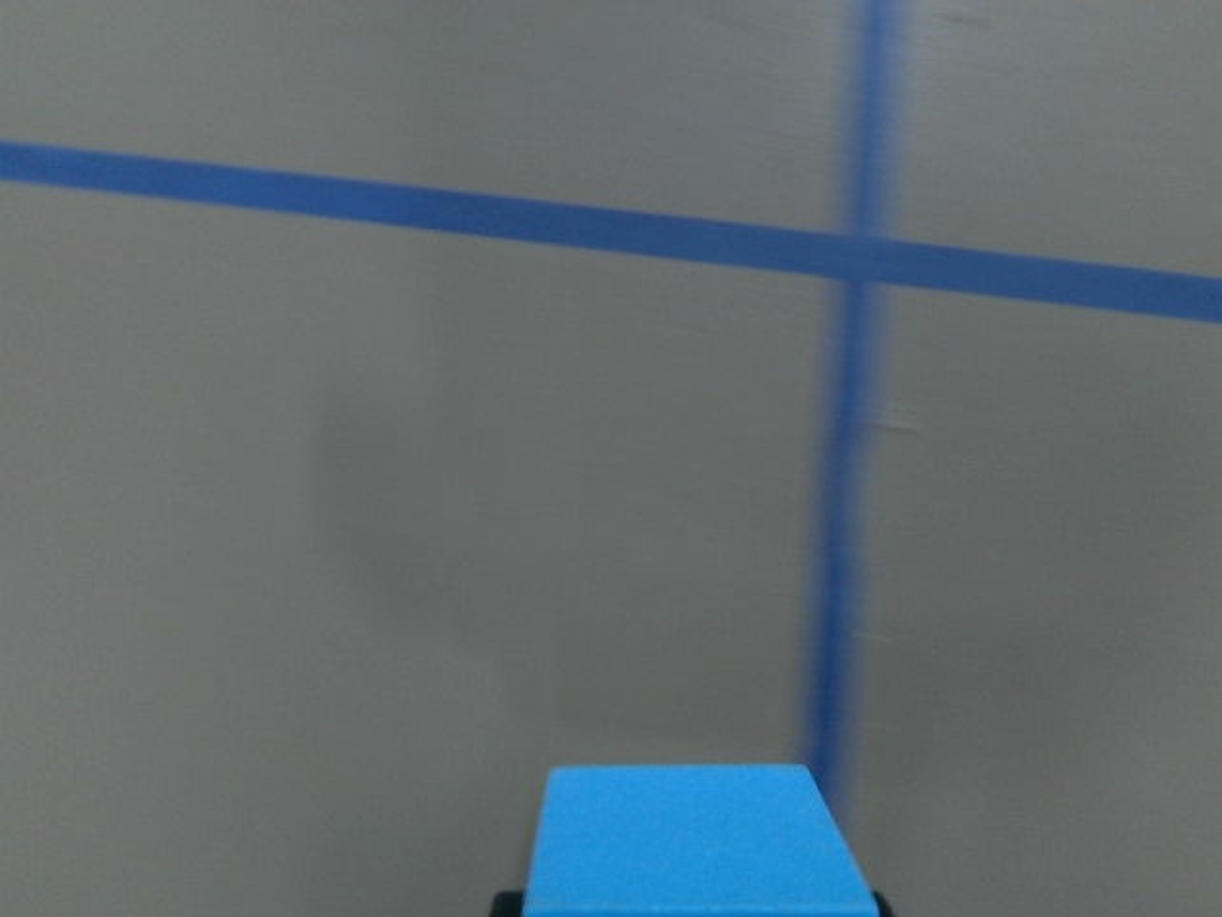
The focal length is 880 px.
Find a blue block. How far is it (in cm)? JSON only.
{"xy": [707, 839], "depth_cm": 13.7}
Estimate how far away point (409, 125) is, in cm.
22.9
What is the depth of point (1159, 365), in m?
0.22
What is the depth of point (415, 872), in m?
0.24
